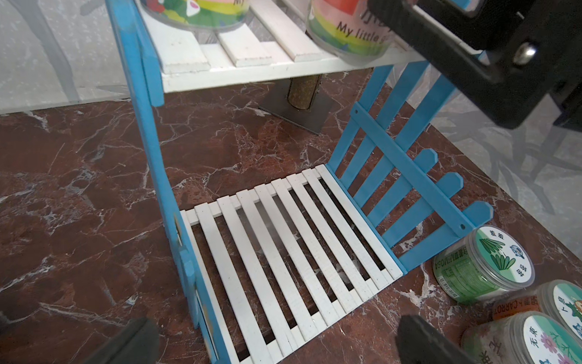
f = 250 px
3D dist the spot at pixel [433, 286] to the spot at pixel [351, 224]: 149 mm.
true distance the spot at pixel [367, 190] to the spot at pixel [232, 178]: 222 mm.
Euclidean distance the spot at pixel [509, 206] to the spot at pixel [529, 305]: 282 mm.
